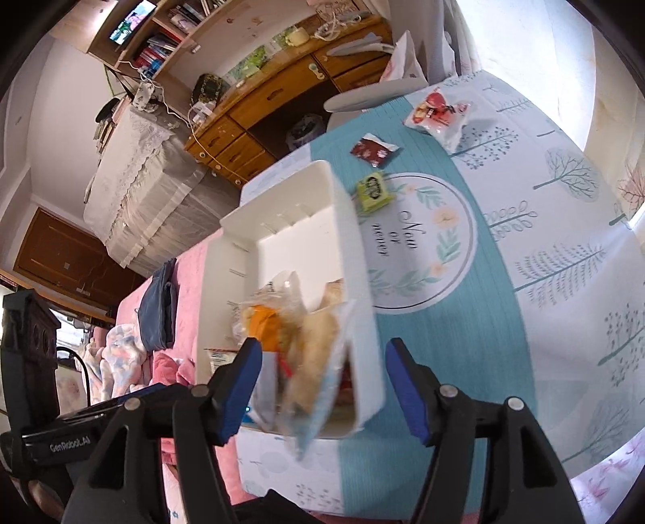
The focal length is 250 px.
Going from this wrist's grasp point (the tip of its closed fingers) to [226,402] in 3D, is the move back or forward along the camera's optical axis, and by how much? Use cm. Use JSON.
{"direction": "back", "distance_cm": 5.5}

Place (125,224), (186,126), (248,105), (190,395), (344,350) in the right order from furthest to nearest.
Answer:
(125,224) → (186,126) → (248,105) → (344,350) → (190,395)

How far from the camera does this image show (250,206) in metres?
0.365

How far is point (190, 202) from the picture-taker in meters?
1.315

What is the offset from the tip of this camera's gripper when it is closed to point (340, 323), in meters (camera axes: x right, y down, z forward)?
(0.012, -0.001, 0.059)

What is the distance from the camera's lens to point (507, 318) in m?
0.201

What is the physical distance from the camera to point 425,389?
0.078 meters

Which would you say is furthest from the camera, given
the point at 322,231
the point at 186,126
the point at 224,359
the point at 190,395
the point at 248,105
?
the point at 186,126

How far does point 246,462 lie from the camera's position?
0.308 meters

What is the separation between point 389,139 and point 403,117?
0.210 ft

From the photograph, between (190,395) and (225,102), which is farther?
(225,102)

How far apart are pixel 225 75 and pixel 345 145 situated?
4.639ft

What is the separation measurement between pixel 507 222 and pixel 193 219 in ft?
5.482

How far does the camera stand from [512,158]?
0.236m

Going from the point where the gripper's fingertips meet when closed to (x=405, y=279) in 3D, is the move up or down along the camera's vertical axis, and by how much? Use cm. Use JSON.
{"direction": "up", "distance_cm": 3.5}

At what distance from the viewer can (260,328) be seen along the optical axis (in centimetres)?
23.3

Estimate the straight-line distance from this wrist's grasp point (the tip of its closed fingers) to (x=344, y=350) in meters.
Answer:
0.062

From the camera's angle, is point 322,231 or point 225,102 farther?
point 225,102

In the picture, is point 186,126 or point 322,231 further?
point 186,126

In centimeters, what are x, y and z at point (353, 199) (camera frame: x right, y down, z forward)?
(4.6, -11.9, 36.1)

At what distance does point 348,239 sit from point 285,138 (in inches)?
55.40

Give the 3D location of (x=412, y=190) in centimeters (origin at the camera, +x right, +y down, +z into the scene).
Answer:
(12.3, -12.2, 31.2)

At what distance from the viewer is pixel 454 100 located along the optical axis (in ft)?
1.034

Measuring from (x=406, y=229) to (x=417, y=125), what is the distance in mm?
172

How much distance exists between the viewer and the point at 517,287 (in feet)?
0.666

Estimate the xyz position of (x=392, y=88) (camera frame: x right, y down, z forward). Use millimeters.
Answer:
(143, -397, 389)

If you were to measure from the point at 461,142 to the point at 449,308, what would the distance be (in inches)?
9.99
